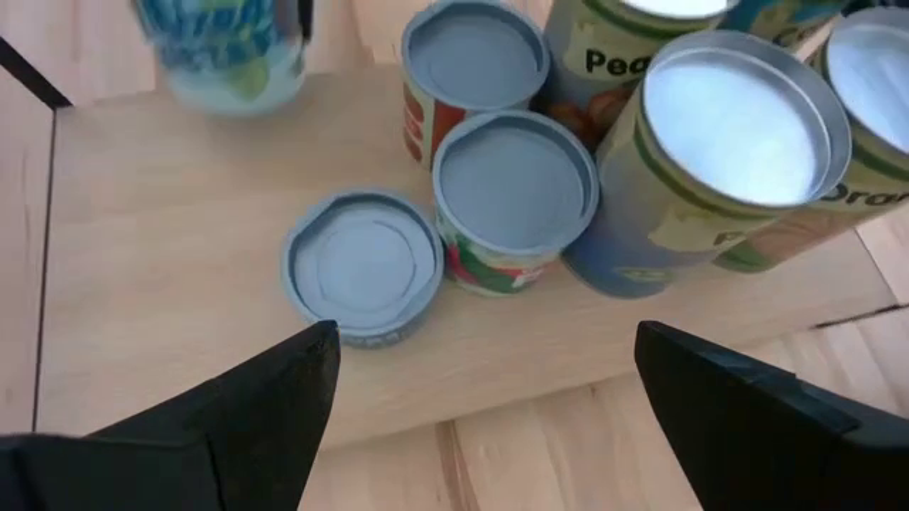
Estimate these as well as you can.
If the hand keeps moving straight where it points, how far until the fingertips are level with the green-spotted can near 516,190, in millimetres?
86 millimetres
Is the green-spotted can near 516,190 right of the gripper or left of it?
right
